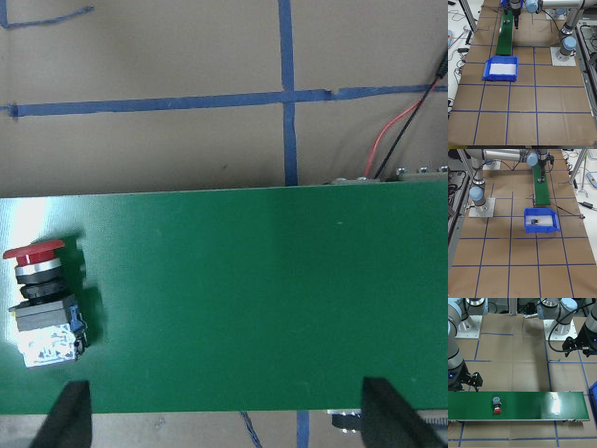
how much to nudge the hand left or right for the red button @ (42, 307)
Roughly is fine. Say it as you would aloud.
left by eleven centimetres
How much reach is still needed along the approach axis to get level with the red button @ (42, 307)? Roughly is fine. Say it as you would aloud.
thirteen centimetres
